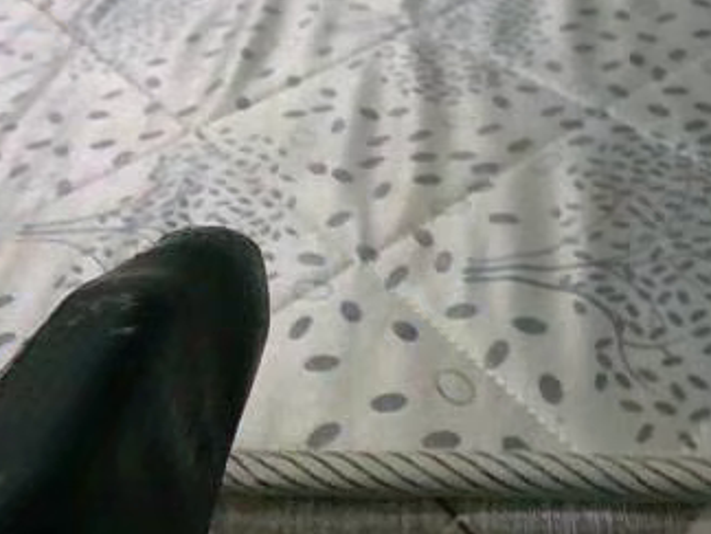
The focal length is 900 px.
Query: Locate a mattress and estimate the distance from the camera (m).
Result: <512, 93>, 0.307 meters
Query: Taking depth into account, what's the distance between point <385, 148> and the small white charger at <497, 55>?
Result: no small white charger visible
